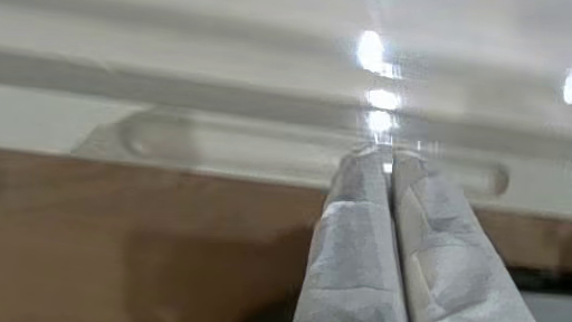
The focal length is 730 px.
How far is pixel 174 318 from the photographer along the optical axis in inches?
34.44

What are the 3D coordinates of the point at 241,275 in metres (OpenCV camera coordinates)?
(-0.053, 0.139, 0.876)

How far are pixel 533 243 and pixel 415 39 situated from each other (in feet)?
1.86

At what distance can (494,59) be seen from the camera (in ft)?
1.48

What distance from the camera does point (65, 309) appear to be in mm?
853

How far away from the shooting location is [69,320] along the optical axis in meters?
0.86

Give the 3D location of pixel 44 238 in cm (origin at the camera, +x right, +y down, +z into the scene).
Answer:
(-27.3, 8.9, 83.1)

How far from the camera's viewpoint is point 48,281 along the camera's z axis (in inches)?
33.18

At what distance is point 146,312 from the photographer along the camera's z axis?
0.87m

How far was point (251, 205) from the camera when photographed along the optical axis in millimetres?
857

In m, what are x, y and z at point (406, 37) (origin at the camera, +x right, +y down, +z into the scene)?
(0.073, -0.074, 0.441)

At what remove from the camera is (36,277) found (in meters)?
0.84

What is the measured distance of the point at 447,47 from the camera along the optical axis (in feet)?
1.46
